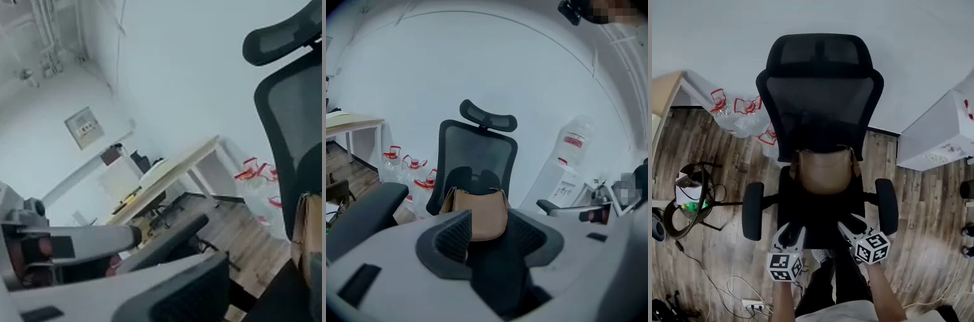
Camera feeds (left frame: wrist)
For this image, determine the depth of the point at (x=170, y=44). Roughly is fine.
Answer:
Approximately 1.3 meters.
For this image, determine the depth of the point at (x=222, y=196). Roughly is fine.
Answer:
Approximately 2.2 meters.
For this image, determine the depth of the point at (x=253, y=184). Roughly is fine.
Answer:
Approximately 1.0 meters.
For this image, determine the depth of the point at (x=142, y=38). Roughly is fine.
Answer:
Approximately 1.6 meters.
